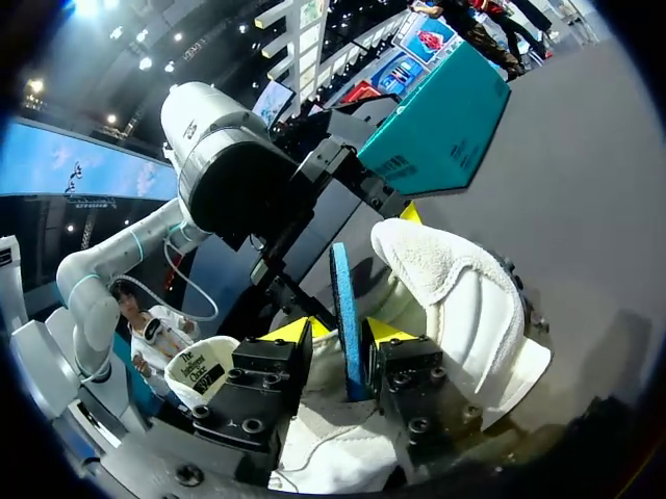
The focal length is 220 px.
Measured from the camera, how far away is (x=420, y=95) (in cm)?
24.0

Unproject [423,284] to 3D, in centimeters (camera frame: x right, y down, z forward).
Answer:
(3.4, 1.8, 8.2)

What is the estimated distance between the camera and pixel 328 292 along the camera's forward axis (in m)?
0.517

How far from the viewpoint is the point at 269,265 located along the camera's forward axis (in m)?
0.174

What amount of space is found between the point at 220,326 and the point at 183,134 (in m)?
2.897

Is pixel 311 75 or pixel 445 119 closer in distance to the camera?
pixel 445 119

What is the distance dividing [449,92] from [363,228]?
1.427ft

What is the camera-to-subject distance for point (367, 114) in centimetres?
240.9

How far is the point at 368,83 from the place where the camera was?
5.751 metres

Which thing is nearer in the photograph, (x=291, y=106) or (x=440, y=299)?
(x=440, y=299)

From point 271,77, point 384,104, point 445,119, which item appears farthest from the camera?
point 271,77

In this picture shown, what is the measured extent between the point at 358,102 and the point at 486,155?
2.610 meters

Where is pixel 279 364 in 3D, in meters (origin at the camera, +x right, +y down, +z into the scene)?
(-0.023, 0.049, 0.074)

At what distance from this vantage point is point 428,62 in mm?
4870

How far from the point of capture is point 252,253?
96.72 inches

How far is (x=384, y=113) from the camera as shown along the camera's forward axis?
243.6 cm

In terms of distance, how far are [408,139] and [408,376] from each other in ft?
0.961
